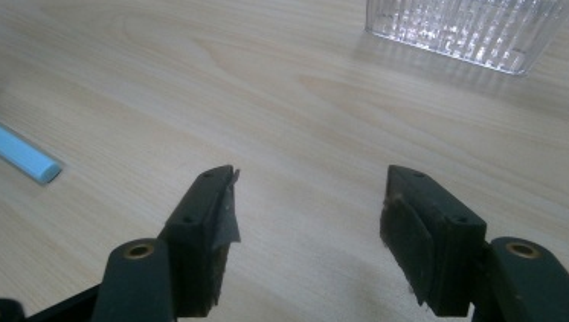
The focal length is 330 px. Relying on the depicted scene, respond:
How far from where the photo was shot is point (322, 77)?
201 mm

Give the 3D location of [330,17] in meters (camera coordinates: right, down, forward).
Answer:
(0.032, -0.100, 0.233)

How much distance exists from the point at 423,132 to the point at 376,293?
0.284 ft

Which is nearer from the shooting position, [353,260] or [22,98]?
[353,260]

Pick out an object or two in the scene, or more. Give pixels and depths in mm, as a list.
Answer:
- blue handle (6, 147): 186 mm

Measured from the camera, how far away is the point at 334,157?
0.552ft

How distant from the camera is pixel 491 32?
6.89 inches

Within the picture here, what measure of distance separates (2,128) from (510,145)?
280mm

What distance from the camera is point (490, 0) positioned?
0.164 metres

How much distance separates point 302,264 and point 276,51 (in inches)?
5.53

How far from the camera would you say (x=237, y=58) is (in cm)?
21.8

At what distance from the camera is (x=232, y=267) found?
0.465ft

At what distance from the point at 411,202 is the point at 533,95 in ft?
0.473

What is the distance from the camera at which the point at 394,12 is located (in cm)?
19.8

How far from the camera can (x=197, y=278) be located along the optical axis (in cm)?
6.9

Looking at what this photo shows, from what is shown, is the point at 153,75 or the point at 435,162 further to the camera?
the point at 153,75

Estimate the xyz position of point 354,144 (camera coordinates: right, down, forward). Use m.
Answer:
(0.036, -0.009, 0.172)

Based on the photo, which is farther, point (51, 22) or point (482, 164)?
point (51, 22)
